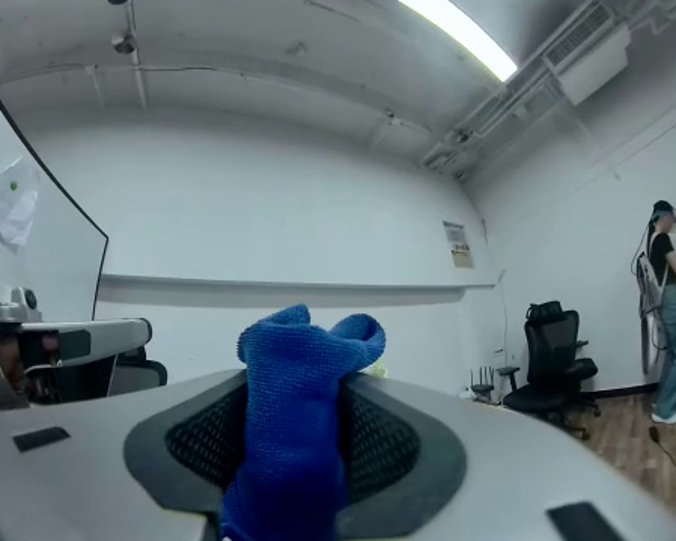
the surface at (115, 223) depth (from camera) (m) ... 1.01
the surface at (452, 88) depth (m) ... 1.80
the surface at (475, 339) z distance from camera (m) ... 2.29
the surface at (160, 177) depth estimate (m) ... 1.22
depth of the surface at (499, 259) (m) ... 2.62
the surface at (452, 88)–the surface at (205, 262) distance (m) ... 2.71
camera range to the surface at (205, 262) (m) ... 1.25
